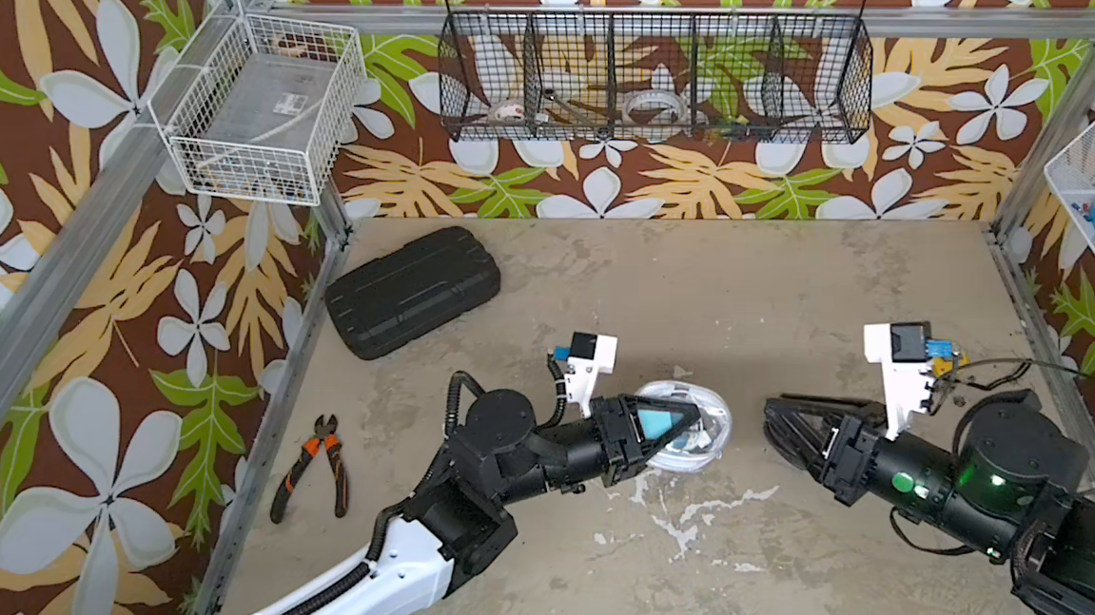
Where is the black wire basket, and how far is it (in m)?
(759, 66), 0.992 m
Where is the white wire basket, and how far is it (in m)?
(254, 107), 0.869 m
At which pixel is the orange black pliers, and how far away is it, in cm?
(324, 427), 97.4 cm
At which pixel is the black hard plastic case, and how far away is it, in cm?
(372, 307), 104.3 cm
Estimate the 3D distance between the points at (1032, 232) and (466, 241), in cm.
97.1
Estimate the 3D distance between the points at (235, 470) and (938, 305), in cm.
108.5
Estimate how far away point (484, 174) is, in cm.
120.1
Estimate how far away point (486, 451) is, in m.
0.554
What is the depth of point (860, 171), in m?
1.194
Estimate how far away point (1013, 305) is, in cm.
115.4
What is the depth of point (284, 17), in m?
0.927
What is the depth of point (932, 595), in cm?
84.5
